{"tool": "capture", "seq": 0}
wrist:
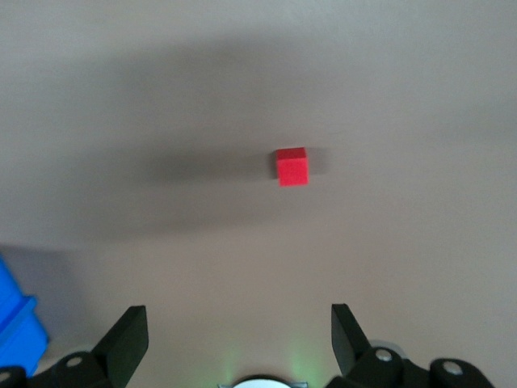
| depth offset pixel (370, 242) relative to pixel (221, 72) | 4.2 inches. |
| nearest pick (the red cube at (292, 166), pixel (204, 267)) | The red cube at (292, 166). |
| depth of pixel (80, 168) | 16.5 inches. |
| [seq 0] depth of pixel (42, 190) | 17.3 inches. |
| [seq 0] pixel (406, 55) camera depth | 13.3 inches. |
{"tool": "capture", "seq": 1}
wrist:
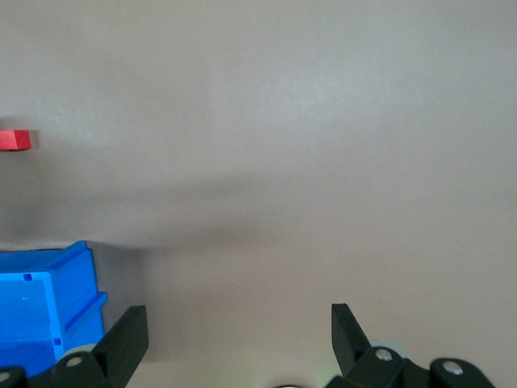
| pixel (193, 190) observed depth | 24.1 inches. |
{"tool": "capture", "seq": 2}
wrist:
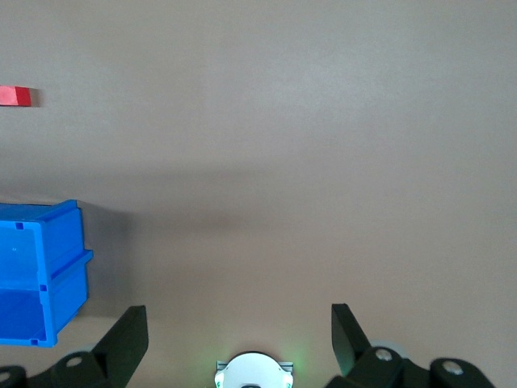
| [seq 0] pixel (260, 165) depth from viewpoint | 16.0 inches. |
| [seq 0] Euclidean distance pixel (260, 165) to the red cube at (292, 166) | 2.0 inches. |
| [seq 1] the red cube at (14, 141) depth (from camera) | 22.3 inches. |
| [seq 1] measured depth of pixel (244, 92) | 22.5 inches. |
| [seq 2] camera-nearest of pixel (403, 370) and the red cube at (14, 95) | Pixel (403, 370). |
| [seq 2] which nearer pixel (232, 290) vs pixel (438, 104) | Pixel (438, 104). |
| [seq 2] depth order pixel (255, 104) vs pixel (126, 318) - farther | Pixel (255, 104). |
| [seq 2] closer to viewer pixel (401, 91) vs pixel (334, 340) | Pixel (334, 340). |
